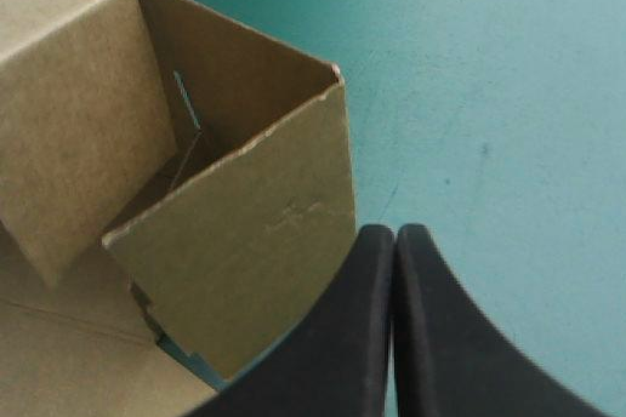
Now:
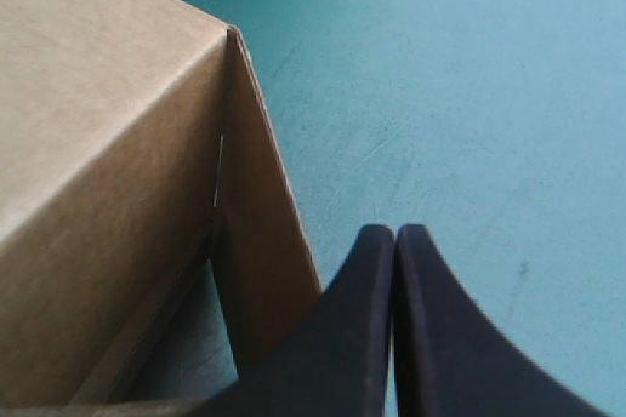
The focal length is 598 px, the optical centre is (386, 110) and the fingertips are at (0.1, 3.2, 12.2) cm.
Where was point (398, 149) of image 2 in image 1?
[364, 82]
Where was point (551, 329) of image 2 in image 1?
[516, 188]
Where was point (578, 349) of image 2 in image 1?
[541, 199]
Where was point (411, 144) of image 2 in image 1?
[375, 76]
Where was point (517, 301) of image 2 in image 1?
[483, 174]
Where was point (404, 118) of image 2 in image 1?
[365, 58]
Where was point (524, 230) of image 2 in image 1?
[481, 121]
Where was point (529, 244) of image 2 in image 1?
[487, 130]
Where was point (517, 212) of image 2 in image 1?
[473, 109]
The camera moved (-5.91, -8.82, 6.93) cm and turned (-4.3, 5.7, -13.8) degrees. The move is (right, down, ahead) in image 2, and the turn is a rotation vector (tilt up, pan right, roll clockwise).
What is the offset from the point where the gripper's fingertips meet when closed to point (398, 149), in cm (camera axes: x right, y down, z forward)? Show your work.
Same point in image 1: (364, 82)
Lens distortion: small
With the camera's turn undone = (364, 82) rotated by (4.3, -5.7, 13.8) degrees = (317, 25)
Parallax in y = 25 - 149 = -124 px
Pixels from centre = 25 - 110 = -85 px
Depth = (focal length * move down - pixels from centre * move ahead) / parallax = (598 * (-8.82) - (-85) * 6.93) / (-124) = (-5274.36 - (-589.05)) / (-124) = -4685.31 / (-124) = 37.8 cm
Right of the camera = (x - centre x) * depth / focal length = (398 - 386) * 37.8 / 598 = 0.8 cm
Down from the camera = (y - centre y) * depth / focal length = (149 - 110) * 37.8 / 598 = 2.5 cm
From the fingertips = (right, down, depth) - fingertips = (0.8, 2.5, 37.8) - (0.1, 3.2, 12.2) = (0.7, -0.7, 25.6) cm
Would the fingertips close on that exact spot? no
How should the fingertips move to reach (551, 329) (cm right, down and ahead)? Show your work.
Same point in image 1: (516, 188)
Lens distortion: small
With the camera's turn undone = (516, 188) rotated by (4.3, -5.7, 13.8) degrees = (438, 163)
Parallax in y = 163 - 329 = -166 px
Pixels from centre = 163 - 110 = 53 px
Depth = (focal length * move down - pixels from centre * move ahead) / parallax = (598 * (-8.82) - 53 * 6.93) / (-166) = (-5274.36 - 367.29) / (-166) = -5641.65 / (-166) = 34.0 cm
Right of the camera = (x - centre x) * depth / focal length = (551 - 386) * 34.0 / 598 = 9.4 cm
Down from the camera = (y - centre y) * depth / focal length = (329 - 110) * 34.0 / 598 = 12.5 cm
From the fingertips = (right, down, depth) - fingertips = (9.4, 12.5, 34.0) - (0.1, 3.2, 12.2) = (9.3, 9.3, 21.8) cm
Would the fingertips close on that exact spot? no
